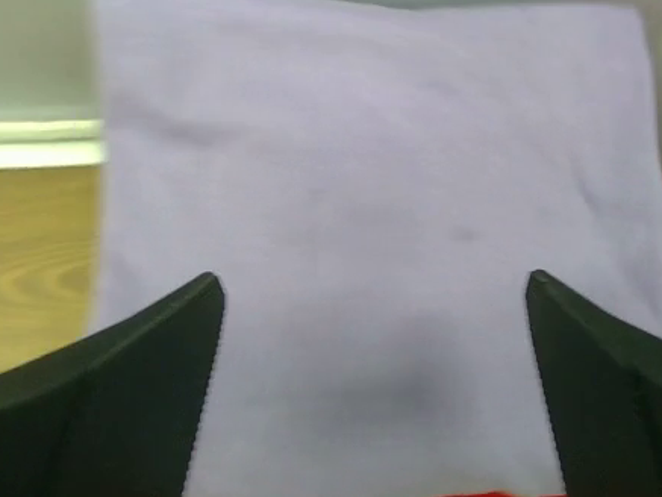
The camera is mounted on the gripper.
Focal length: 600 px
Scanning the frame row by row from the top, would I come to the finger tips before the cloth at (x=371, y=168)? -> No
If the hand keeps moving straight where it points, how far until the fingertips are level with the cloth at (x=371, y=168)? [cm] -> 7.8 centimetres
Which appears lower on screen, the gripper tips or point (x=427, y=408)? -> Point (x=427, y=408)
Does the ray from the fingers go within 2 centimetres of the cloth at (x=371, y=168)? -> No
